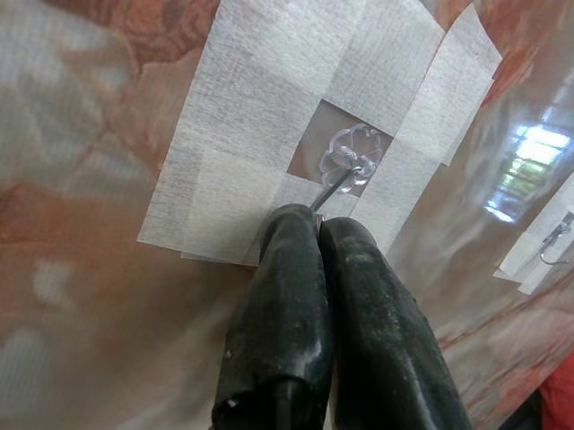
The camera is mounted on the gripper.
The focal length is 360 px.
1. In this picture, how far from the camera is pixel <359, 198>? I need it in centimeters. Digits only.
13
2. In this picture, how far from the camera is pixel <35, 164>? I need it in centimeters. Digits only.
8
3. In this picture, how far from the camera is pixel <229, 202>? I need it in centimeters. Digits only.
10
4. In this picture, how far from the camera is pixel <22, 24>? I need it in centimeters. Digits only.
6
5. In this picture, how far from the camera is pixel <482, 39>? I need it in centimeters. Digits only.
12
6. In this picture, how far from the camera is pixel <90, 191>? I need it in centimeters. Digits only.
8
